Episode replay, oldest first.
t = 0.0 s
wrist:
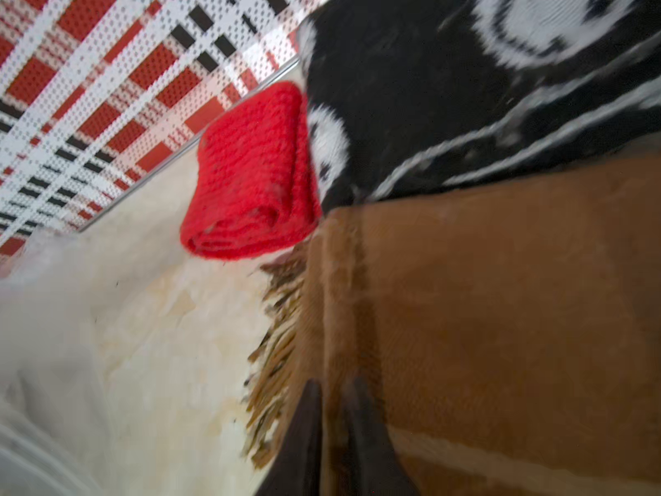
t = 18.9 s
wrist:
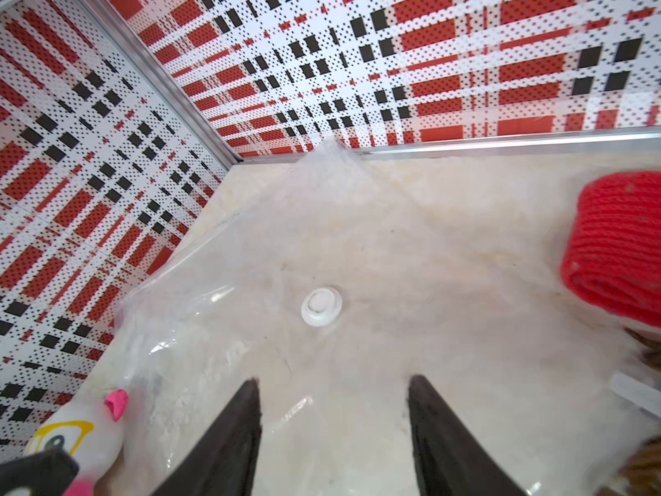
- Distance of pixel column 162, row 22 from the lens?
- Looks like 0.486 m.
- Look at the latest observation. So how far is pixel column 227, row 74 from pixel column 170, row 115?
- The distance is about 0.183 m.
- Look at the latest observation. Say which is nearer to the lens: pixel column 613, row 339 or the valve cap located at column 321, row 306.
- That's pixel column 613, row 339.
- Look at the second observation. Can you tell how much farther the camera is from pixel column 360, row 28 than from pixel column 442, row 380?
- That's about 0.113 m.
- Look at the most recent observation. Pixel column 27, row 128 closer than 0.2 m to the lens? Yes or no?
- No.
